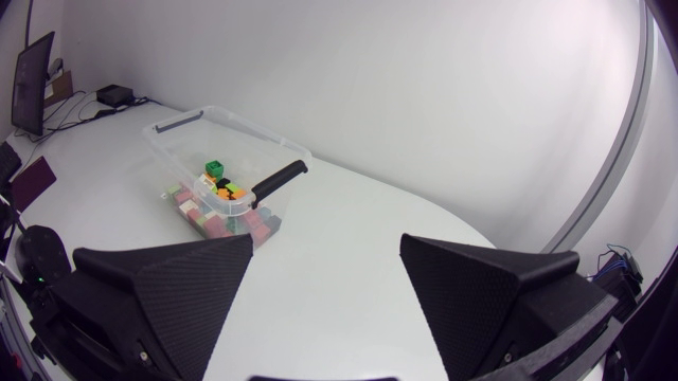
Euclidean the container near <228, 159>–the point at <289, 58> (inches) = 13.3
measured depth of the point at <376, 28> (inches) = 20.2
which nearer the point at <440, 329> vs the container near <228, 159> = point at <440, 329>
